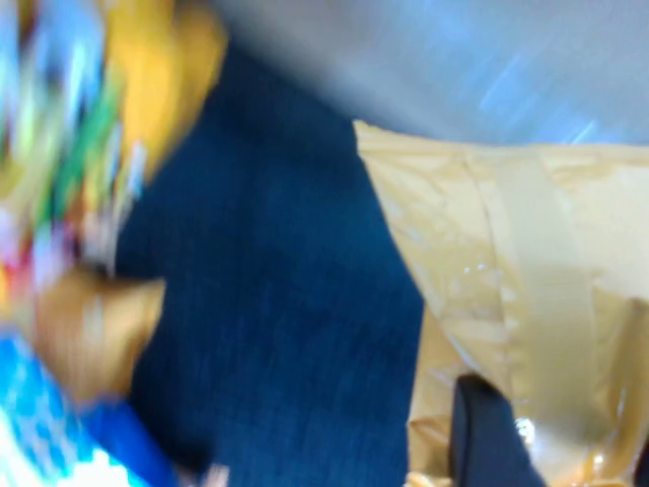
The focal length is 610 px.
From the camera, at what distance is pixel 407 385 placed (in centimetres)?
35.1

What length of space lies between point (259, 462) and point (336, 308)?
89 mm

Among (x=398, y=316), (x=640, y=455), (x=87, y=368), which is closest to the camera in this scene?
(x=640, y=455)

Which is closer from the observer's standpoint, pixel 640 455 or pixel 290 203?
pixel 640 455

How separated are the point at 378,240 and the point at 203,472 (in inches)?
5.90

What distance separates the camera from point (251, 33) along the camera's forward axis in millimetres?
302

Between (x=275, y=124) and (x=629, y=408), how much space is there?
0.231m

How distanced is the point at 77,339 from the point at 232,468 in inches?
4.25

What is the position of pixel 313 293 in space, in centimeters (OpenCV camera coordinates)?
(-0.5, 2.0, 32.6)

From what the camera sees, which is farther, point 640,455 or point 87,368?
point 87,368

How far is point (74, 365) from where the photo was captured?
0.259m

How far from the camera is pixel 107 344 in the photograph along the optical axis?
0.875 ft

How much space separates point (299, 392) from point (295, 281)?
0.059 meters

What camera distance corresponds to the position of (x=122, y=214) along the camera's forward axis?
285 millimetres

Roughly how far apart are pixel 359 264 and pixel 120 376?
0.134 m

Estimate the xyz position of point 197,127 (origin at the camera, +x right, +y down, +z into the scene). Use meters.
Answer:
(-0.060, -0.062, 0.297)

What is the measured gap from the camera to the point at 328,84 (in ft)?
1.044

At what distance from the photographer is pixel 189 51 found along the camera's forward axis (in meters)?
0.269

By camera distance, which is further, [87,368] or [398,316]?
[398,316]

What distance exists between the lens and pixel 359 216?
1.092ft

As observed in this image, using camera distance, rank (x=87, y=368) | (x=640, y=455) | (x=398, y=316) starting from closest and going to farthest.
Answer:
(x=640, y=455)
(x=87, y=368)
(x=398, y=316)

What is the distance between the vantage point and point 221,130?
0.301 meters

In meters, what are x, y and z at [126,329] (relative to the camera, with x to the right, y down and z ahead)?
(-0.086, 0.032, 0.271)
